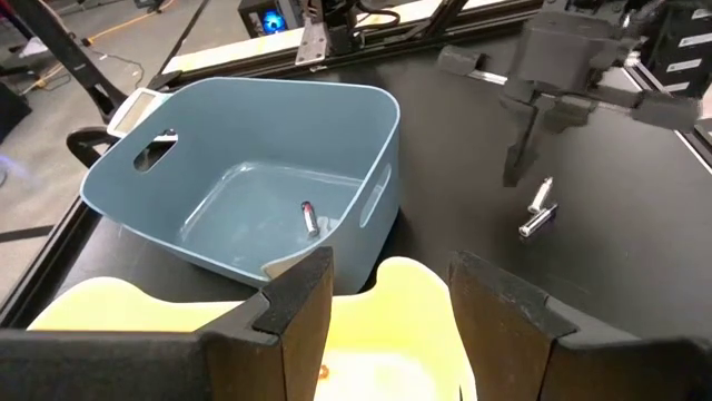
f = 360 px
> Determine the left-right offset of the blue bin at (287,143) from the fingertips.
Looks like 9.6cm left.
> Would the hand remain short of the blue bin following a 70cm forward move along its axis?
No.
